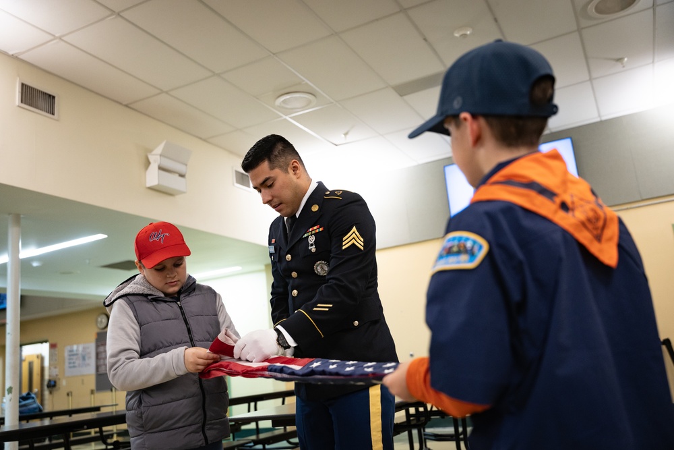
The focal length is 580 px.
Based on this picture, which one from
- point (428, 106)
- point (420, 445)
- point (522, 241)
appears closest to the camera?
point (522, 241)

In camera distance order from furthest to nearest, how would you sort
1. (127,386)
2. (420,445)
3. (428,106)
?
1. (428,106)
2. (420,445)
3. (127,386)

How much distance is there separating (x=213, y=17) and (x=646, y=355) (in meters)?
4.11

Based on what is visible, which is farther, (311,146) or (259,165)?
(311,146)

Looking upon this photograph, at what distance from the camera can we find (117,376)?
1.90m

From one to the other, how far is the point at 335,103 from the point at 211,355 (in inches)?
180

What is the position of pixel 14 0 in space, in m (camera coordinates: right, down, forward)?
(-2.21, -1.54, 3.95)

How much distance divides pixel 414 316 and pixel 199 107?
13.4ft

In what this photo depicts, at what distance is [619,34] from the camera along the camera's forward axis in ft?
17.1

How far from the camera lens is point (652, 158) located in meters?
6.88

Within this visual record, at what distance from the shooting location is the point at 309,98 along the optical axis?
19.2 ft

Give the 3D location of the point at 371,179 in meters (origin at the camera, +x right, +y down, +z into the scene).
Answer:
(0.51, -0.68, 8.52)

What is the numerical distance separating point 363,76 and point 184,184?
86.8 inches

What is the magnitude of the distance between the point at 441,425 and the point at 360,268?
20.6 feet

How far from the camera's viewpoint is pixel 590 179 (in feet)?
23.5

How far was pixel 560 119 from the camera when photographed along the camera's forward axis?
7.12m

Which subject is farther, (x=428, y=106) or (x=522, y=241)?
(x=428, y=106)

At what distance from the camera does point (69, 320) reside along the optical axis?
1228 cm

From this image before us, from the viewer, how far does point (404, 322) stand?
807cm

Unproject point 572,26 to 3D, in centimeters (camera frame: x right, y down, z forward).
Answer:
(205, -172, 501)

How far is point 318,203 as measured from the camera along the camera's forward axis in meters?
2.04

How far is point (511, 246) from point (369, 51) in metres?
4.51

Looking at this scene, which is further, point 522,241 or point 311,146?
point 311,146
